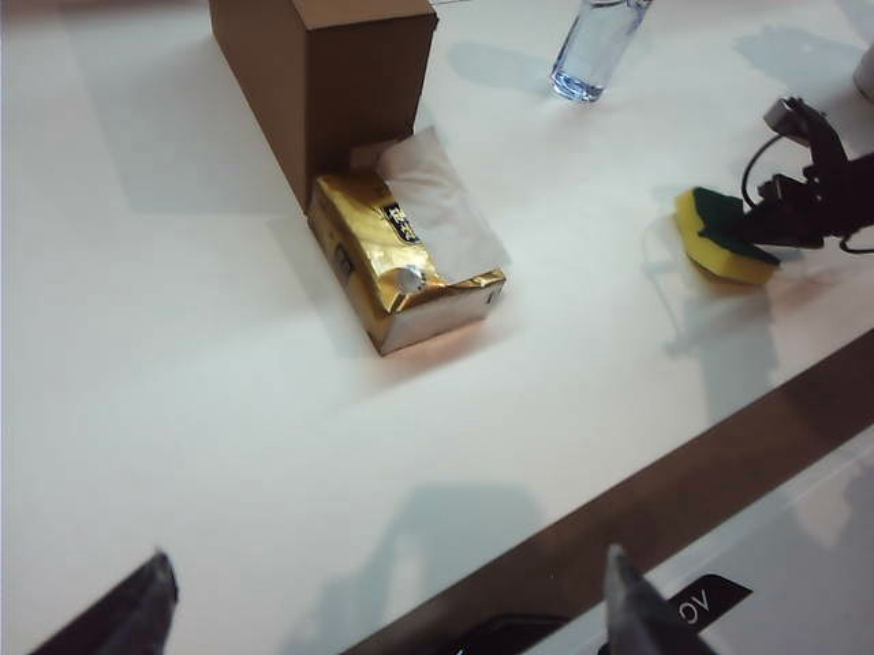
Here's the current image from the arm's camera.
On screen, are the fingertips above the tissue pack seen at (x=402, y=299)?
No.
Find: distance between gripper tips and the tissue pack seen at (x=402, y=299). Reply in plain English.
The separation between the fingertips and the tissue pack seen at (x=402, y=299) measures 342 millimetres.
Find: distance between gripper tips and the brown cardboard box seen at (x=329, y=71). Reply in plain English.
The separation between the fingertips and the brown cardboard box seen at (x=329, y=71) measures 379 millimetres.
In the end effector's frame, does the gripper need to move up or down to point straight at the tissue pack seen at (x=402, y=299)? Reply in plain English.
In the gripper frame, the vertical direction toward the tissue pack seen at (x=402, y=299) is down.
